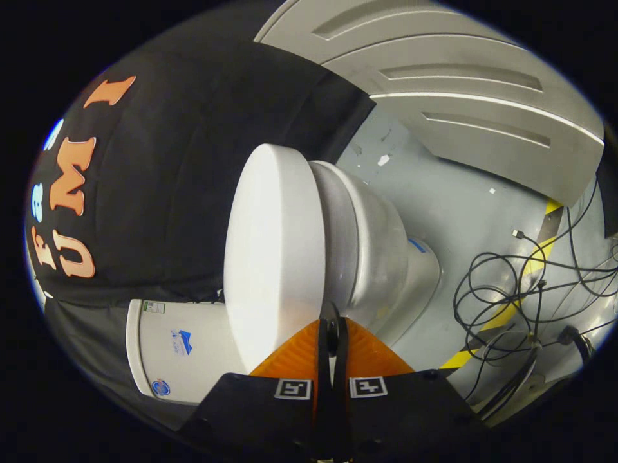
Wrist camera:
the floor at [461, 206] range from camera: 42 centimeters.
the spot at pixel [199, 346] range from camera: 37 centimeters.
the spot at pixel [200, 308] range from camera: 49 centimeters.
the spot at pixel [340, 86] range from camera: 74 centimeters.
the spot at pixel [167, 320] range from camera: 40 centimeters.
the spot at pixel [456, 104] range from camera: 19 centimeters.
